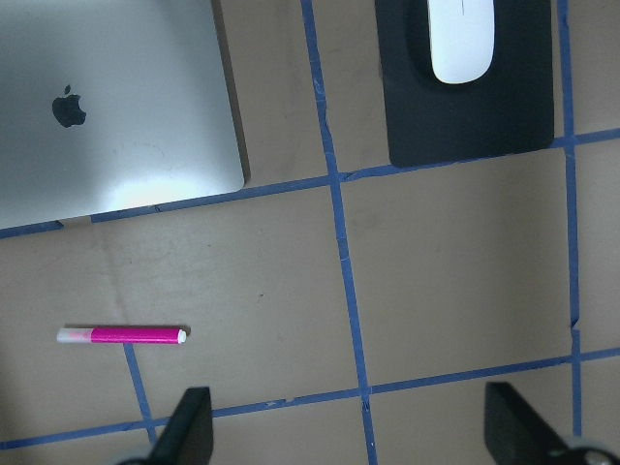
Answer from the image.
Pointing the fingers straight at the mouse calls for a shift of 121 mm right and 215 mm up.
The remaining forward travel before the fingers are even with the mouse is 268 mm.
